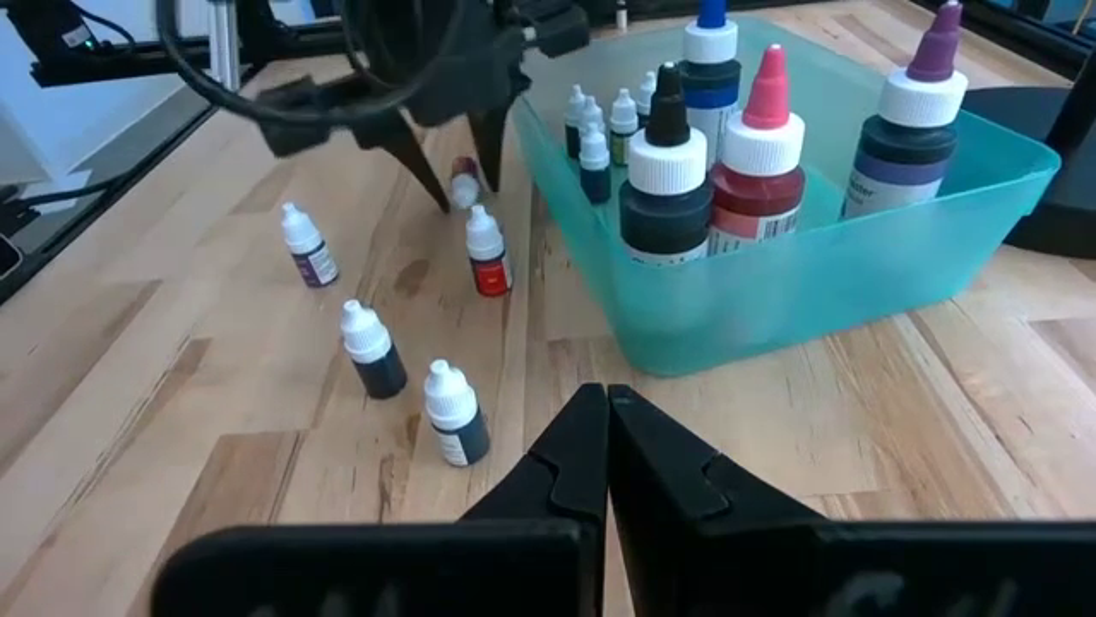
If I poke the left side of the red-filled bottle near (x=759, y=179), as seen in the image, does it move closer to the white cap near (x=451, y=395)? Answer: no
In this frame rotated by 180 degrees, is the white cap near (x=451, y=395) to the right or left of the red-filled bottle near (x=759, y=179)? Answer: right
